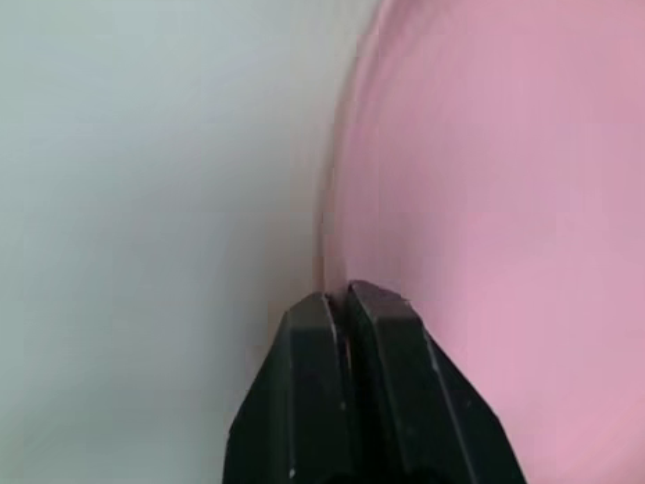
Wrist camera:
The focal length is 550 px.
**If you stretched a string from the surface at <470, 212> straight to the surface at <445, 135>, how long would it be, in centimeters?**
1.8 cm

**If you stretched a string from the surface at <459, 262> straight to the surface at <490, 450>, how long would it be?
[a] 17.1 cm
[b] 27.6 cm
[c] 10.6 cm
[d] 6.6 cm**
[d]

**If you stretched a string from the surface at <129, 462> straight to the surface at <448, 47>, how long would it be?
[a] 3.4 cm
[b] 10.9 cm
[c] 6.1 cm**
[b]

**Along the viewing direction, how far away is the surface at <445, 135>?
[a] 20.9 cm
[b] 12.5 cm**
[b]

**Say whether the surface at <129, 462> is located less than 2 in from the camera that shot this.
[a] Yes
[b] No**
[b]

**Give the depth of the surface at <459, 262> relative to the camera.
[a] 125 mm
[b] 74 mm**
[a]

